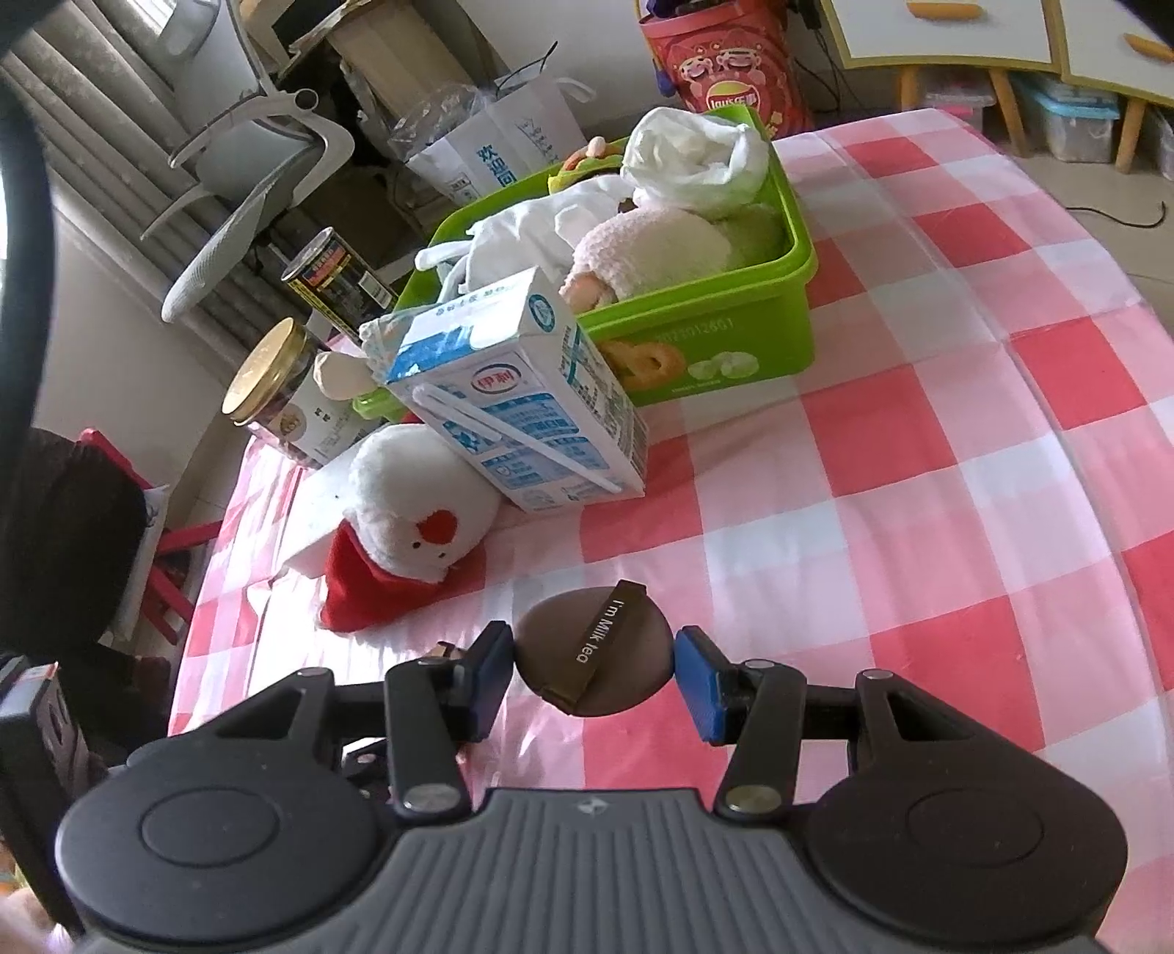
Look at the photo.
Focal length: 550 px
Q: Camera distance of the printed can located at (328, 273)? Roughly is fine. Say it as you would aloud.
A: Thirty-three centimetres
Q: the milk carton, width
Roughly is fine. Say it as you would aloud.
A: Seven centimetres
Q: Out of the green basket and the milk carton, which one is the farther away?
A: The green basket
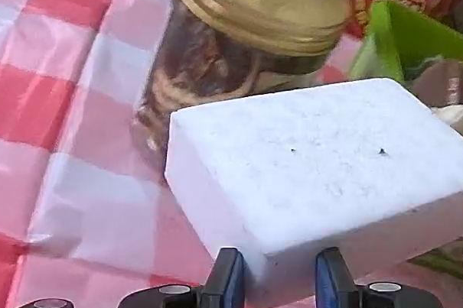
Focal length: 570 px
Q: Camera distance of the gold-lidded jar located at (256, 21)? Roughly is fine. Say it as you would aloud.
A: Twenty-three centimetres
